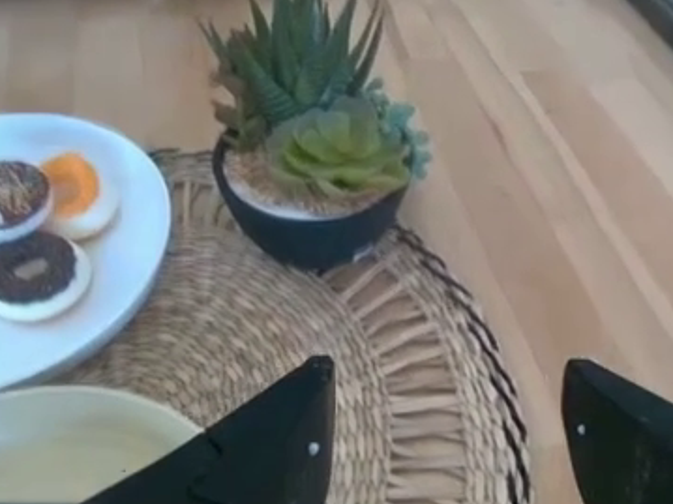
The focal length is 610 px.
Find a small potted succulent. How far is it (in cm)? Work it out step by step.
Location: (323, 150)
Edge pixels: (270, 18), (356, 256)
Span in pixels = √((356 − 270)² + (256 − 18)²) = 253 px
Physical span ≈ 12.3 cm
Depth = focal length × physical span / span in pixels = 610 × 12.3 / 253 = 29.7 cm
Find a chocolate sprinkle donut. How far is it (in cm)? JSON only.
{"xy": [27, 270], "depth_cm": 30.1}
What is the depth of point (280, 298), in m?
0.331
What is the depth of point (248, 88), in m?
0.298
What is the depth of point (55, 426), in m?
0.264
